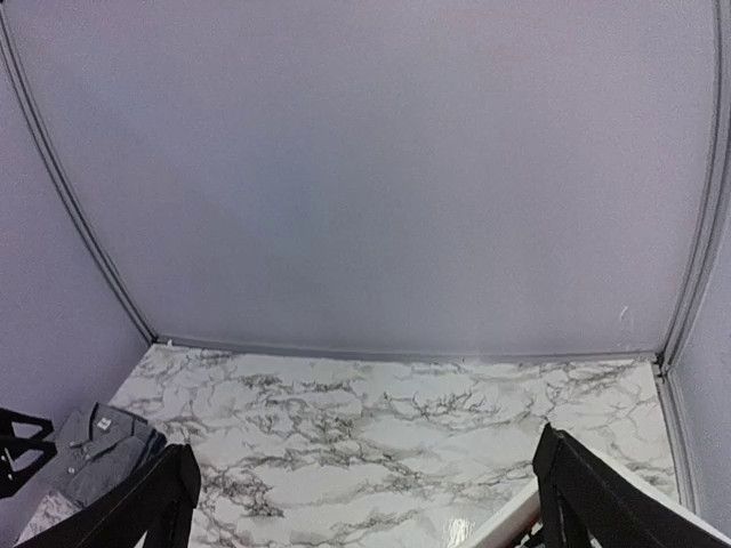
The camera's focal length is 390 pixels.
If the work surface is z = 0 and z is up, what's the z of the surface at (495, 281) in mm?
156 millimeters
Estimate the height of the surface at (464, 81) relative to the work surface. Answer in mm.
453 millimeters
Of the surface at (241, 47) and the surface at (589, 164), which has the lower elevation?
the surface at (589, 164)
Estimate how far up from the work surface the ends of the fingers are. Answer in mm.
434 millimeters
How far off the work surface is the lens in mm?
527 millimeters
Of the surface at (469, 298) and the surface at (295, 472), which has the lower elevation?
the surface at (295, 472)
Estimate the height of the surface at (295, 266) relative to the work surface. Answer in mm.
196 millimeters
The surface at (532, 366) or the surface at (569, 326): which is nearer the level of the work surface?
the surface at (532, 366)
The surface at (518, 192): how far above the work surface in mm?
300 millimeters
